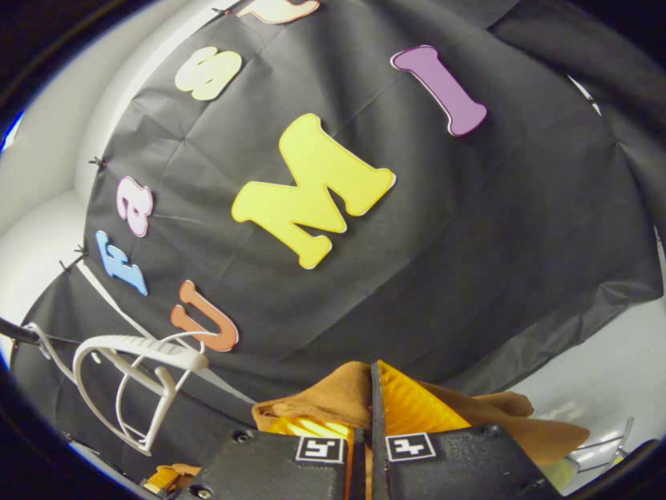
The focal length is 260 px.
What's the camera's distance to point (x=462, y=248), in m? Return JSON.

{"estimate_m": 0.655}

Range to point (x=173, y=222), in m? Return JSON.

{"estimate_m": 0.685}

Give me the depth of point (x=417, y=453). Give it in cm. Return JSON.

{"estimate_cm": 4.8}

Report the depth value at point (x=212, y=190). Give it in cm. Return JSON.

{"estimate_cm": 64.1}

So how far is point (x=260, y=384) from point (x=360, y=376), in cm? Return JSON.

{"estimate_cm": 106.4}

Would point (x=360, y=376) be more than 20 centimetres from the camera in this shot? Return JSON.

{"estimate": false}

